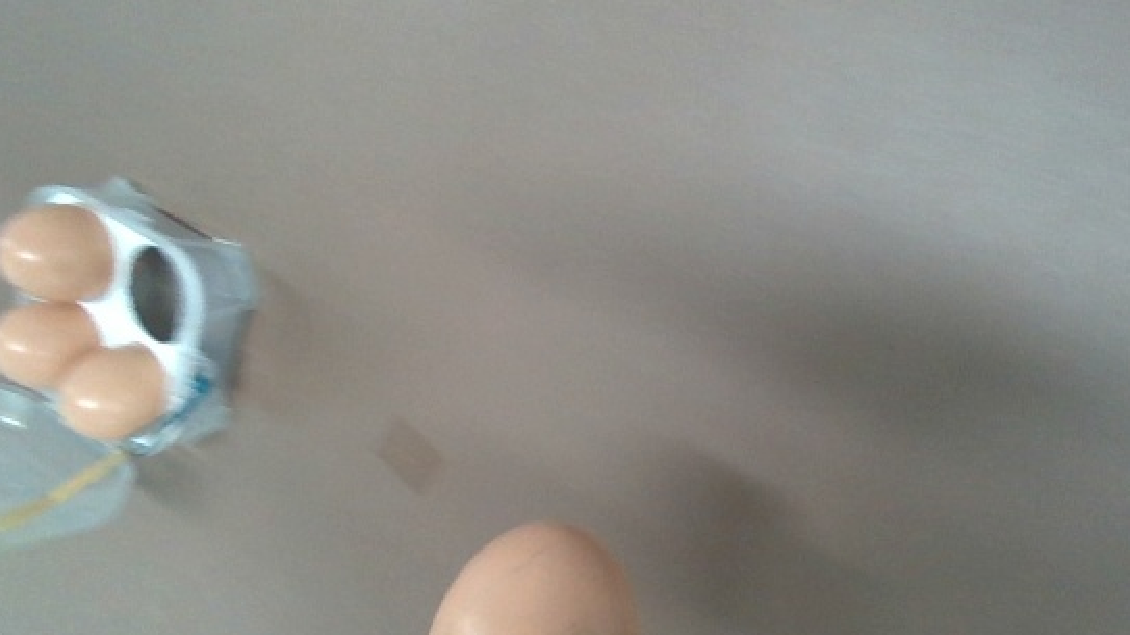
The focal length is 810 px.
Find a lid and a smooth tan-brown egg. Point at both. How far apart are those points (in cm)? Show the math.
Lid: at (3, 477), depth ~ 36.6 cm
Smooth tan-brown egg: at (113, 394), depth ~ 33.4 cm
Difference across the image ~ 7.9 cm
Depth difference = 36.6 - 33.4 = 3.2 cm
Total distance = sqrt(difference across the image**2 + depth difference**2) = sqrt(7.9**2 + 3.2**2) = 8.5 cm
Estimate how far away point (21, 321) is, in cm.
34.5
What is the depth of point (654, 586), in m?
0.311
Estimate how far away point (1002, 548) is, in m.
0.258
